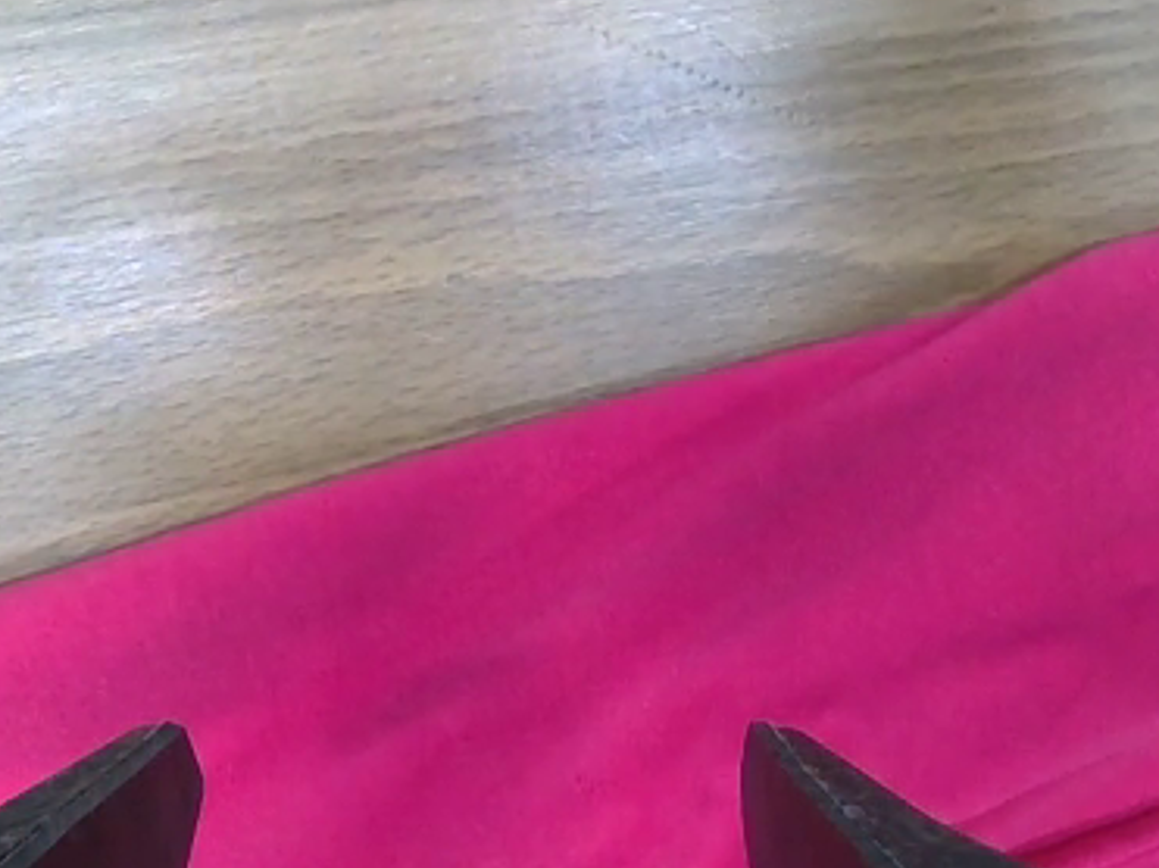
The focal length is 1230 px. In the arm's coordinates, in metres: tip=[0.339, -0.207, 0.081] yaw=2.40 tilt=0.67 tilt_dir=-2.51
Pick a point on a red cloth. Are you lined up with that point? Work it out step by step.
Red cloth: at (1010, 551)
Going straight down, the gripper lands at: (424, 628)
Error right in the image ≈ 0.105 m
Error up in the image ≈ 0.010 m
Image right, in the arm's axes = (cos(yaw), sin(yaw)) = (cos(2.40), sin(2.40)) = (-0.737, 0.675)
Image up, in the arm's axes = (-sin(yaw), cos(yaw)) = (-0.675, -0.737)
Move = error right × image right + error up × image up = 0.105 × (-0.737, 0.675) + 0.010 × (-0.675, -0.737) = (-0.084, 0.064) m
Goal = tip + move = (0.339, -0.207) + (-0.084, 0.064) = (0.255, -0.143) m
Distance to move = √((-0.084)² + 0.064²) = 0.106 m
Lined up (within 0.02 m)? 0.106 ≥ 0.02, so no
